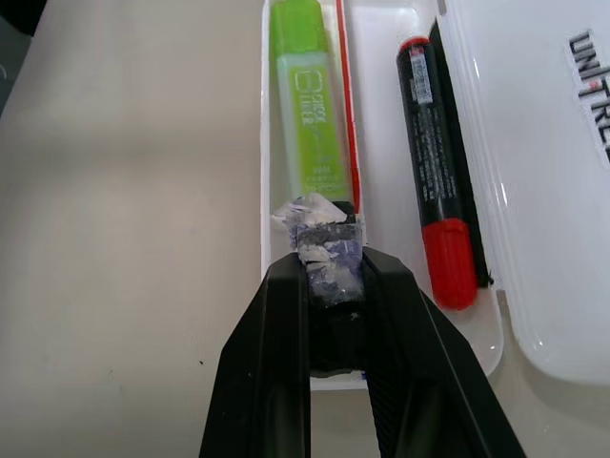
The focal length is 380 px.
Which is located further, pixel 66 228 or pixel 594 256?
pixel 66 228

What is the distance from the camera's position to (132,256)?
0.16 m

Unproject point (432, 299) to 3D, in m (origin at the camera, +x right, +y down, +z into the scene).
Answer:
(0.053, 0.029, 0.151)

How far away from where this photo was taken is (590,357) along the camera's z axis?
0.12m

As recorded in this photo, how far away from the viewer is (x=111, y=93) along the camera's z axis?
185 mm

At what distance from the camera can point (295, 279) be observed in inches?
2.97

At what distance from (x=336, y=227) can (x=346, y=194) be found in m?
0.07

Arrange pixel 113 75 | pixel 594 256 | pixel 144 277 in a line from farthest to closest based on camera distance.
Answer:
pixel 113 75 > pixel 144 277 > pixel 594 256

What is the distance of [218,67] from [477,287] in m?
0.16

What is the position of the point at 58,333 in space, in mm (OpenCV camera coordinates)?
(-95, 42, 147)

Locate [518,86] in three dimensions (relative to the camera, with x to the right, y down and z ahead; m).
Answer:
(0.089, -0.058, 0.152)

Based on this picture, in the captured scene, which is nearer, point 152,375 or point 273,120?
point 152,375

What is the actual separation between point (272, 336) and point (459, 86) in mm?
156

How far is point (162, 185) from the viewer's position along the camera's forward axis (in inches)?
6.65

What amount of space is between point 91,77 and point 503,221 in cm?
20.3

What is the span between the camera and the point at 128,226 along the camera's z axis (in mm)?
162

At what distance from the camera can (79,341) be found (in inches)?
5.75

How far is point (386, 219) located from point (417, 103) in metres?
0.05

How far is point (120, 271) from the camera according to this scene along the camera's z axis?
0.16 meters

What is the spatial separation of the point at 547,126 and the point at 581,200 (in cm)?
3.2

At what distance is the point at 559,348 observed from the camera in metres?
0.12

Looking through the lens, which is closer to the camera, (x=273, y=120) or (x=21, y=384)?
(x=21, y=384)

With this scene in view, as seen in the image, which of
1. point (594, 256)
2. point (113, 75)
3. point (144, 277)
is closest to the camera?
point (594, 256)
